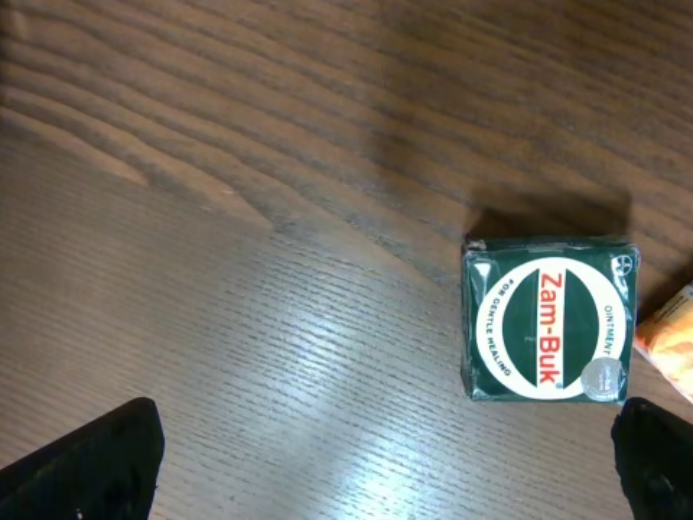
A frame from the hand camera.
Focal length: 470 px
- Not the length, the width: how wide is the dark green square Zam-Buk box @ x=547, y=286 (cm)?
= 6.2
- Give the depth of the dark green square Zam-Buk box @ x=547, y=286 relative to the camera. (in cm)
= 17.2
